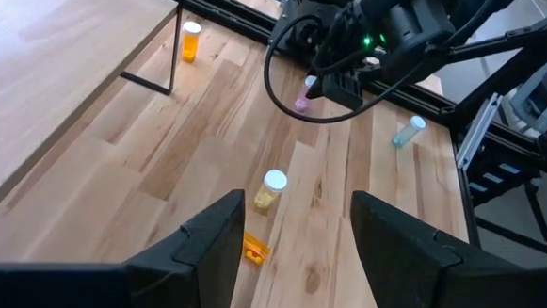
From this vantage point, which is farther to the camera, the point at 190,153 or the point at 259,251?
the point at 190,153

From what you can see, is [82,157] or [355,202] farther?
[82,157]

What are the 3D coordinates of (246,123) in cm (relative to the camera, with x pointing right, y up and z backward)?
(-4.2, 4.7, -47.4)

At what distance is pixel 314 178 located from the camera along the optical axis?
1.497ft

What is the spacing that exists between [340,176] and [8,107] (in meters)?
0.395

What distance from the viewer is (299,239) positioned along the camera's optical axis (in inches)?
15.45

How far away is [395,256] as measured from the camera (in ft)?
0.249

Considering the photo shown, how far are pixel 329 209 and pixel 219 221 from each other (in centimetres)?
37.1

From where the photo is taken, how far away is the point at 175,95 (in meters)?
0.462

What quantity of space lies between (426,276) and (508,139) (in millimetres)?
768

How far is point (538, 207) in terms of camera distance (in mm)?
1855

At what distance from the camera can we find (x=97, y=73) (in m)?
0.257

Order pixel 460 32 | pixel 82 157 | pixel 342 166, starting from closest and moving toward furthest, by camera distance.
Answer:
pixel 460 32
pixel 82 157
pixel 342 166

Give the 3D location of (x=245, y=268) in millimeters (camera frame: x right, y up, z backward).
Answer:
(-32, -132, -351)

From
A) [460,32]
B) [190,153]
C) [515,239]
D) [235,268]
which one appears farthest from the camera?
[515,239]

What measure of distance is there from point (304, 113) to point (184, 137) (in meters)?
0.212

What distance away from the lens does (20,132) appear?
0.208m

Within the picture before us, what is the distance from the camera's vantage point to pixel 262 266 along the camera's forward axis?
14.11 inches

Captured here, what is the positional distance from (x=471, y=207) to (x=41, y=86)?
61.8cm

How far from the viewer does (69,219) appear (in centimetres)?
32.2

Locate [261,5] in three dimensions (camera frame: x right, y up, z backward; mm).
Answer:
(-27, 331, -674)

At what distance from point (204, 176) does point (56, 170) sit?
16.7cm

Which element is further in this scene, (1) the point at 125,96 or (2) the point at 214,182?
(1) the point at 125,96
